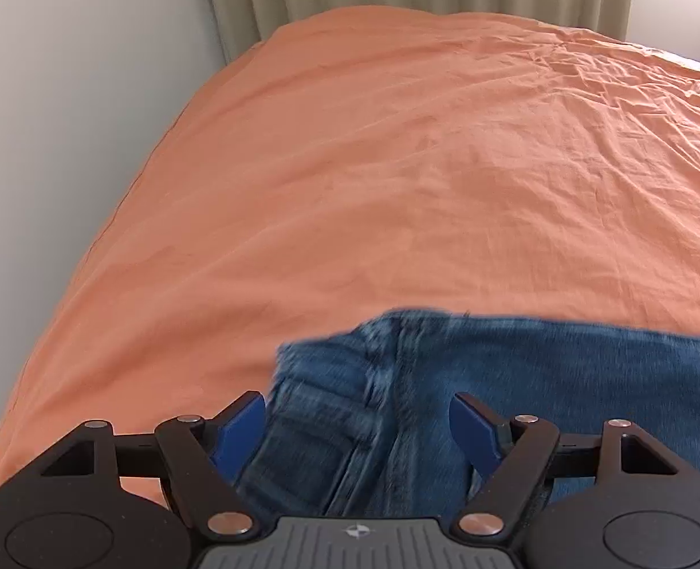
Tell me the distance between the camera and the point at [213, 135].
483 millimetres
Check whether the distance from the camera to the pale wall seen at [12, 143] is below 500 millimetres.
Nope
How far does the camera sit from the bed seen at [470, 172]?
394 millimetres
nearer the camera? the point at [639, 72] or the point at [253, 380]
The point at [253, 380]
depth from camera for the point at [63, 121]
742 millimetres
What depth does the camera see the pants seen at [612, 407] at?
232 millimetres
